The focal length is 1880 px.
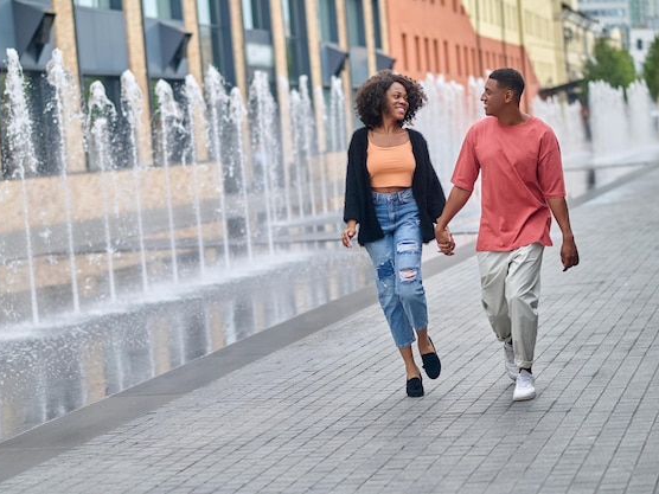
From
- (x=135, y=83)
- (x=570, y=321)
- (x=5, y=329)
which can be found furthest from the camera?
(x=135, y=83)

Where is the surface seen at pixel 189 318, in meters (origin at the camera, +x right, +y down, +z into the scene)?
(-1.18, 0.60, 15.81)

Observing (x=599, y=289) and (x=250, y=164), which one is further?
(x=250, y=164)

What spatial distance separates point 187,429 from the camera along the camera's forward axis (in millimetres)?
9234

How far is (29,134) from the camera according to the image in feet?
130

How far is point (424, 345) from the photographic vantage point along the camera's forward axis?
396 inches

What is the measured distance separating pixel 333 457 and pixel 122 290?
464 inches

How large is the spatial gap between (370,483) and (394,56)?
6712cm

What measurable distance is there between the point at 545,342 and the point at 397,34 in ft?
209

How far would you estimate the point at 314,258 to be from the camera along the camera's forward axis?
22.8 metres

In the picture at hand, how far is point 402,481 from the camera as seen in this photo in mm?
7355

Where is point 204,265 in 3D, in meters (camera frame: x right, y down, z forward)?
(-1.51, 0.23, 22.69)

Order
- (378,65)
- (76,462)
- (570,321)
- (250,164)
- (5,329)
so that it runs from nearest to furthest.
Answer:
1. (76,462)
2. (570,321)
3. (5,329)
4. (250,164)
5. (378,65)

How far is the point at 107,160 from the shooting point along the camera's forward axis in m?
43.7

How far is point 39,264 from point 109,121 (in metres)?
19.1

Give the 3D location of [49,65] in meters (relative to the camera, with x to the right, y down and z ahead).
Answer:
(-5.59, -3.61, 37.38)

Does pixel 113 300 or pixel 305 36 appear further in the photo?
pixel 305 36

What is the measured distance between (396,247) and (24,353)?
15.8 feet

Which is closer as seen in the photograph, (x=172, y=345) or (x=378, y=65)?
(x=172, y=345)

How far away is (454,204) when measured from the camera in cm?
975

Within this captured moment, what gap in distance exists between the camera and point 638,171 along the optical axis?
46.3 metres

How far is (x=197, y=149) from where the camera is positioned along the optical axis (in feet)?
159

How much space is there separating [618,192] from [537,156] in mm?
25800
